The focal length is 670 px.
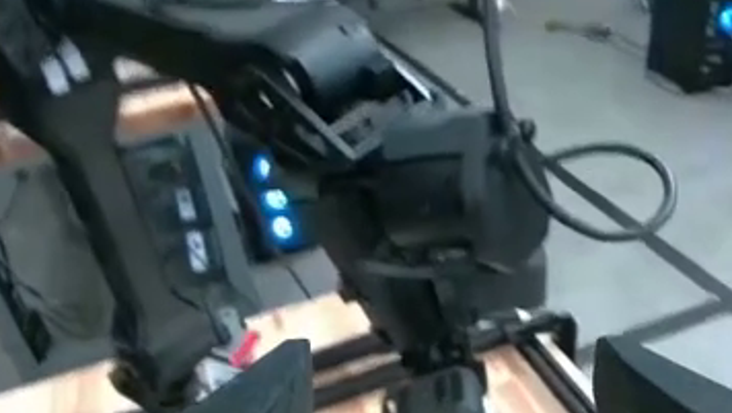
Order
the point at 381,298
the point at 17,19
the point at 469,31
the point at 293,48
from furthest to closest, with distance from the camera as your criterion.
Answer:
the point at 469,31 > the point at 17,19 > the point at 381,298 > the point at 293,48

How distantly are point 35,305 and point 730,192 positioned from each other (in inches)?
96.39

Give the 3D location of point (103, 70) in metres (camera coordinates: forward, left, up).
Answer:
(0.482, 0.180, 0.093)

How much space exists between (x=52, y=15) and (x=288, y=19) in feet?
0.592

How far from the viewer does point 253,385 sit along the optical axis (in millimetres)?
85

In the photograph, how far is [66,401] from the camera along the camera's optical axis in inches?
29.67

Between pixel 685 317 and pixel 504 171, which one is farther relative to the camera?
pixel 685 317

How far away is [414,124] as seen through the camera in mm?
311

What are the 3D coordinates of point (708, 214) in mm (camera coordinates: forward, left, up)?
(2440, -1291, -30)

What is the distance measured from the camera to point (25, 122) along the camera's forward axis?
1.557ft

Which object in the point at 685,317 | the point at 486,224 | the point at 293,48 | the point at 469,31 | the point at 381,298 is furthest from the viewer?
the point at 469,31

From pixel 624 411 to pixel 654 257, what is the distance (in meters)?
2.379

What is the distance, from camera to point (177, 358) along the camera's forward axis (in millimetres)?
592

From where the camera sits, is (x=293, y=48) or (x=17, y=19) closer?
(x=293, y=48)

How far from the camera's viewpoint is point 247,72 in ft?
1.059

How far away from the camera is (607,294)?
2112 mm

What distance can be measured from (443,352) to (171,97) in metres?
1.319

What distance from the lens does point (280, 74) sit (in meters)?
0.318

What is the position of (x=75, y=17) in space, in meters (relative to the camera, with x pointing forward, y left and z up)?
(0.423, 0.174, 0.113)

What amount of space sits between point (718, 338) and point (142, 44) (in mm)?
1952

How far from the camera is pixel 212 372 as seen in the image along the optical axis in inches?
26.65

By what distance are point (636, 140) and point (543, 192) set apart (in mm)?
2961
